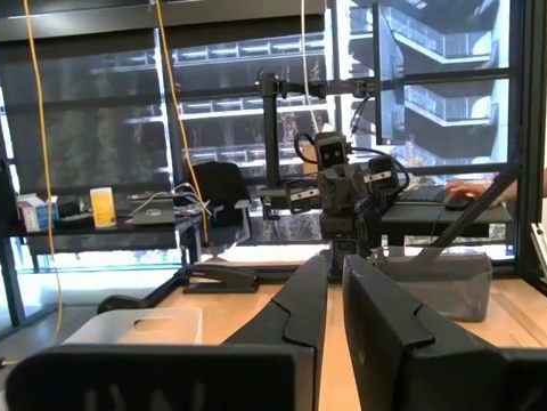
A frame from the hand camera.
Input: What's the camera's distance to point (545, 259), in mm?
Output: ~633 millimetres
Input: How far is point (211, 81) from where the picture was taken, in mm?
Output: ~3090 millimetres
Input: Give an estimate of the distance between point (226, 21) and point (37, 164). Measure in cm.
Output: ~205.0 centimetres
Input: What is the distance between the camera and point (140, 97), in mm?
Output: ~3207 millimetres
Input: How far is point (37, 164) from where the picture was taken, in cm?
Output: ~336.2 centimetres
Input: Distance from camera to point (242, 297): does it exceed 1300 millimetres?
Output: no
